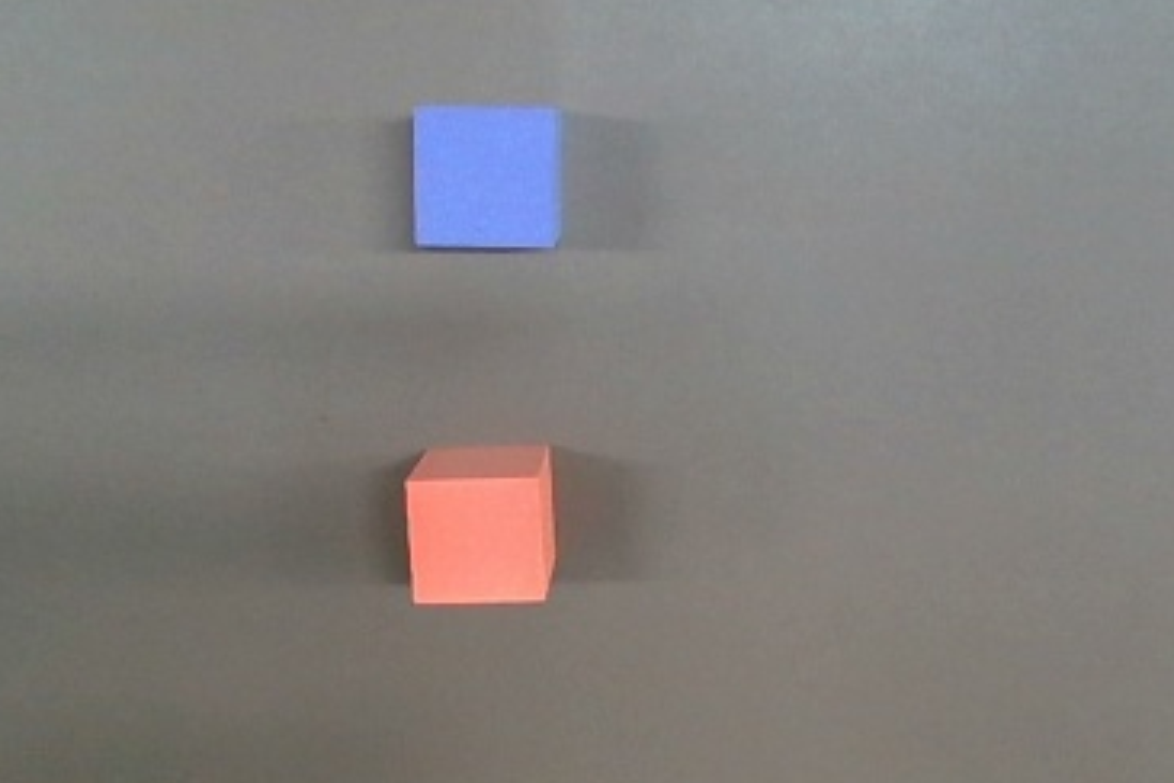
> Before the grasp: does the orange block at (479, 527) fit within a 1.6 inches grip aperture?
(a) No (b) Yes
(a) No
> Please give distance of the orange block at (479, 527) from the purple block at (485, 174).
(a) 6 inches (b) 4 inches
(a) 6 inches
